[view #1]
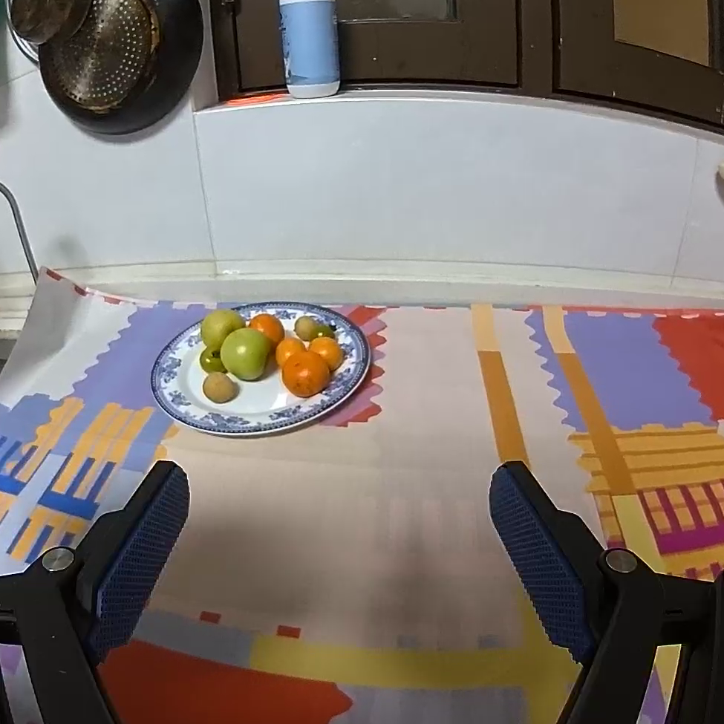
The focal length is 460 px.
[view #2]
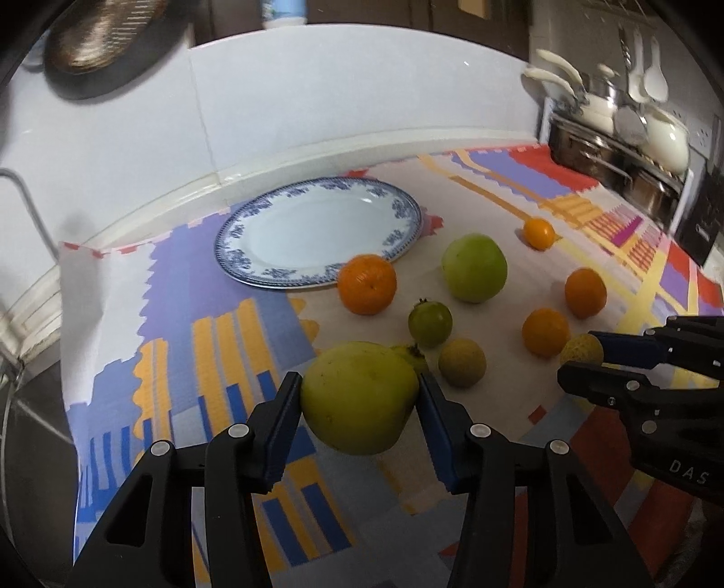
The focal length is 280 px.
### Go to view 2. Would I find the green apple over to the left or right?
right

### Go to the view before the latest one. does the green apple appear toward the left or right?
left

